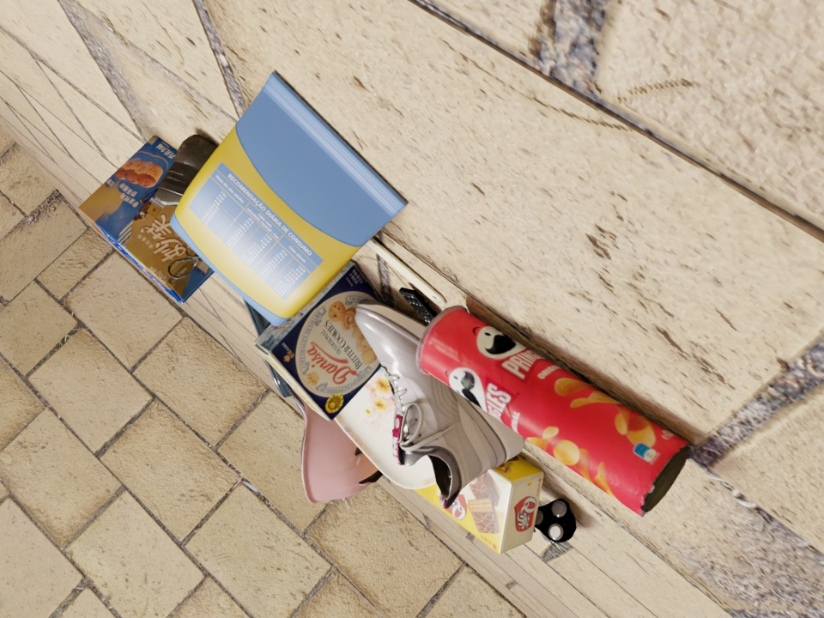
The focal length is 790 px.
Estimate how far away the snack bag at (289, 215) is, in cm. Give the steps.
Edges: (217, 146), (343, 268)
Actual span parallel to the image plane ≈ 16.0 cm
Span in the image = √((343 - 217)² + (268 - 146)²) = 175 px
Distance from the camera = focal length × actual span / span in the image = 790 × 16.0 / 175 = 72.2 cm
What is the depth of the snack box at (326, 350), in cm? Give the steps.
Edges: (279, 375), (376, 296)
Actual span parallel to the image plane ≈ 14.8 cm
Span in the image = √((376 - 279)² + (375 - 296)²) = 125 px
Distance from the camera = focal length × actual span / span in the image = 790 × 14.8 / 125 = 93.5 cm
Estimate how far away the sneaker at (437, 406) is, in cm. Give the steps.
Edges: (357, 306), (498, 465)
Actual span parallel to the image plane ≈ 24.3 cm
Span in the image = √((498 - 357)² + (465 - 306)²) = 213 px
Distance from the camera = focal length × actual span / span in the image = 790 × 24.3 / 213 = 90.1 cm
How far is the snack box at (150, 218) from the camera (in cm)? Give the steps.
Edges: (216, 144), (114, 247)
Actual span parallel to the image plane ≈ 20.2 cm
Span in the image = √((216 - 114)² + (247 - 144)²) = 145 px
Distance from the camera = focal length × actual span / span in the image = 790 × 20.2 / 145 = 110.1 cm
